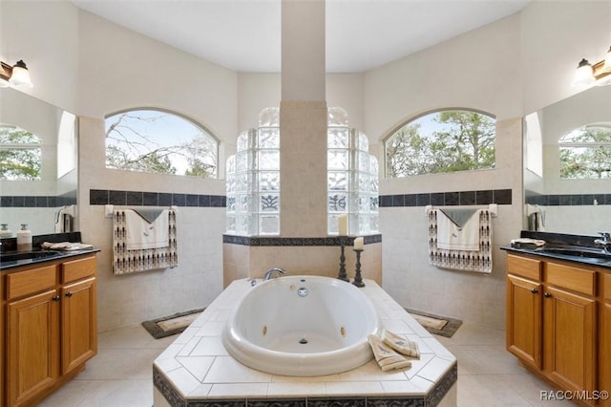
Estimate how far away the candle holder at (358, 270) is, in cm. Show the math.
Opposite edges: (356, 249), (358, 287)
Real span ≈ 31.9 cm
Apparent span = √((358 - 356)² + (287 - 249)²) = 38 px
Focal length ≈ 270 px
Distance from the camera = focal length · real span / apparent span = 270 · 31.9 / 38 = 226.7 cm
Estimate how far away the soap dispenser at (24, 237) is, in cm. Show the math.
Opposite edges: (24, 223), (24, 251)
Real span ≈ 19.8 cm
Apparent span = 251 - 223 = 28 px
Distance from the camera = focal length · real span / apparent span = 270 · 19.8 / 28 = 190.9 cm
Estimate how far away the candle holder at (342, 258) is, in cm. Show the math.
Opposite edges: (341, 235), (343, 281)
Real span ≈ 39.4 cm
Apparent span = √((343 - 341)² + (281 - 235)²) = 46 px
Distance from the camera = focal length · real span / apparent span = 270 · 39.4 / 46 = 231.3 cm
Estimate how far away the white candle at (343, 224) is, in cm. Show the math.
Opposite edges: (342, 214), (342, 236)
Real span ≈ 19.8 cm
Apparent span = 236 - 214 = 22 px
Distance from the camera = focal length · real span / apparent span = 270 · 19.8 / 22 = 243.0 cm
